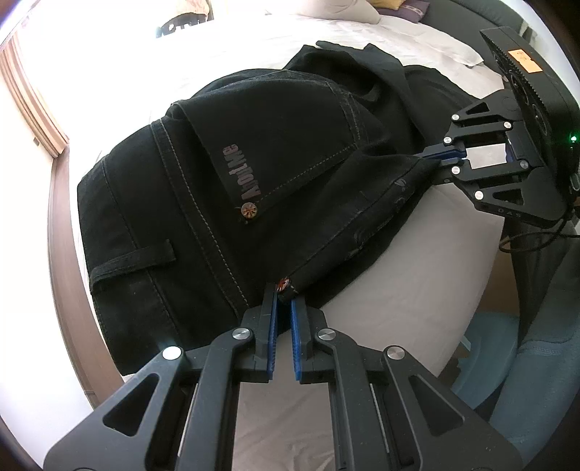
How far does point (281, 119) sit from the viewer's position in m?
0.138

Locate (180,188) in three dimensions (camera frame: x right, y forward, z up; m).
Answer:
(-0.059, 0.115, 0.026)

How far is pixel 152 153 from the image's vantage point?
0.367 feet

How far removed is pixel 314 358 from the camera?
0.225 feet

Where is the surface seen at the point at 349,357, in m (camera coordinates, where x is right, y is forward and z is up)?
(0.021, 0.063, -0.039)

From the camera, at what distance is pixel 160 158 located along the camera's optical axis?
11.2cm

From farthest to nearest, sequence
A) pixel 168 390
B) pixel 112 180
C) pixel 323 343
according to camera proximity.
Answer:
pixel 112 180 → pixel 323 343 → pixel 168 390

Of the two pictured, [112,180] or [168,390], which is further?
[112,180]

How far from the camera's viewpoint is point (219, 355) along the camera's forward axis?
2.50 inches

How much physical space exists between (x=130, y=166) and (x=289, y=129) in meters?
0.106

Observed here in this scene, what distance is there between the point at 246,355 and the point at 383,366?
0.047m

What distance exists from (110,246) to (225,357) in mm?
103

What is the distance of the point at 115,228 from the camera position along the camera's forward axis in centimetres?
10.8

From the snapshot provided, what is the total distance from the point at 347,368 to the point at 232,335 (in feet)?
0.137

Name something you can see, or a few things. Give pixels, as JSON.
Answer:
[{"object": "bed", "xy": [398, 290]}]

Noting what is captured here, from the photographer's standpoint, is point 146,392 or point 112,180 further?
point 112,180

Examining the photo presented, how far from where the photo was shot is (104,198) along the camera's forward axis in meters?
0.108

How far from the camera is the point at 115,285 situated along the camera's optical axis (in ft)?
0.337
